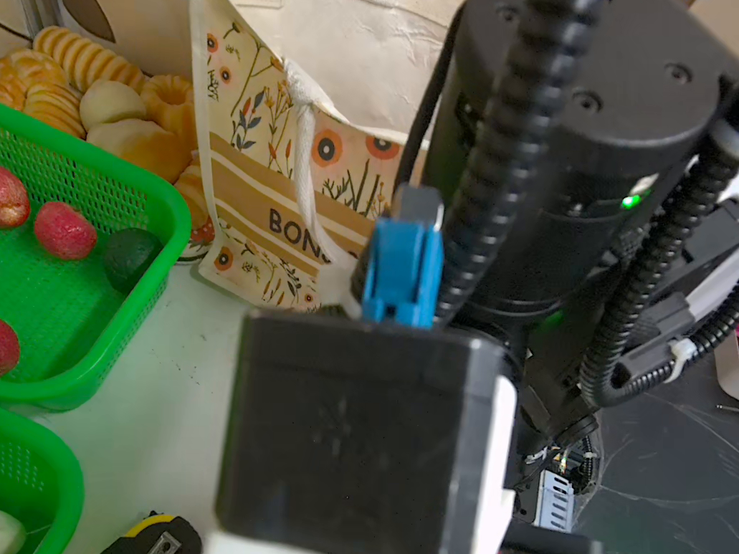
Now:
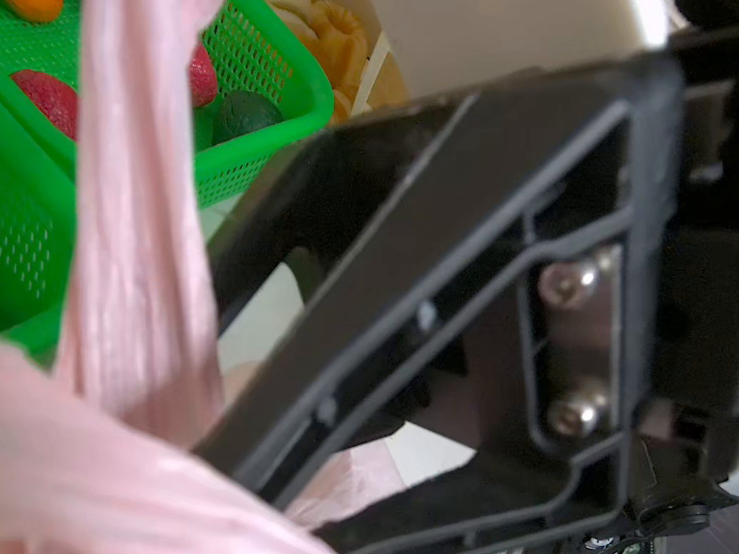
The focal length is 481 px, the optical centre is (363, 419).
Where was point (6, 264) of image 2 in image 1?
[10, 477]
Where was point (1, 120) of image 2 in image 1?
out of view
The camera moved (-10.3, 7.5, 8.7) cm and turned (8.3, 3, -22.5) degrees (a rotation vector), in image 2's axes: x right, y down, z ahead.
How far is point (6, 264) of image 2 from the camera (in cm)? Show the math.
Match in image 1: (10, 477)
Lens distortion: small, but non-square pixels can throw off triangulation
Depth by eye ≈ 31.7 cm
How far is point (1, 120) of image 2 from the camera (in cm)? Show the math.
Match in image 1: out of view, so can't triangulate
Depth by eye ≈ 27.1 cm
